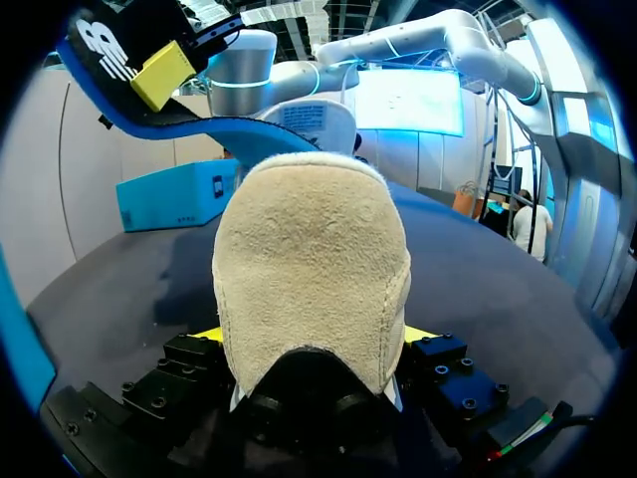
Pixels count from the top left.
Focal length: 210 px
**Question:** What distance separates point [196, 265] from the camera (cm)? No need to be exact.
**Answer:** Estimated at 25 centimeters.

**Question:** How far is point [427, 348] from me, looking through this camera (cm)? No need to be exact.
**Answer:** Around 6 centimeters.

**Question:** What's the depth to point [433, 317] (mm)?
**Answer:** 155 millimeters.

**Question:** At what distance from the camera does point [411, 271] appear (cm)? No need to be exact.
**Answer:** Roughly 23 centimeters.

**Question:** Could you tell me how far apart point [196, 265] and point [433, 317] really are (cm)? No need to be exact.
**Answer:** 28 centimeters

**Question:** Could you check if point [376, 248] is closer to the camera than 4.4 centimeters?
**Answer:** No

